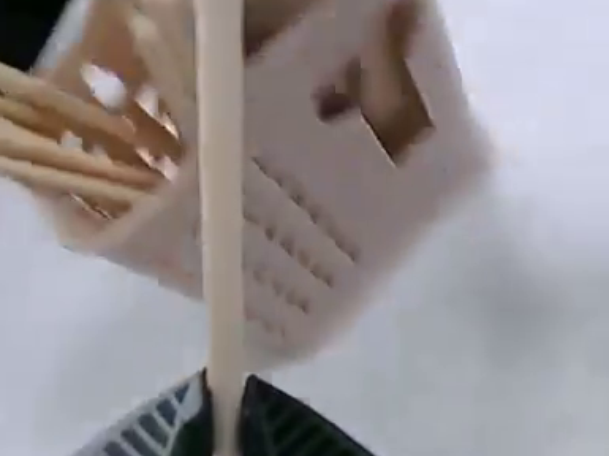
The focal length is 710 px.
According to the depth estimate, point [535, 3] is 34.3 cm from the camera.
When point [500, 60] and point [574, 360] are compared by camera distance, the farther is point [500, 60].
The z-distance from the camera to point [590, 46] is 32.6 cm.
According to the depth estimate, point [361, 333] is 32.7 cm from the camera.
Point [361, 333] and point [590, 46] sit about 16.0 cm from each other.
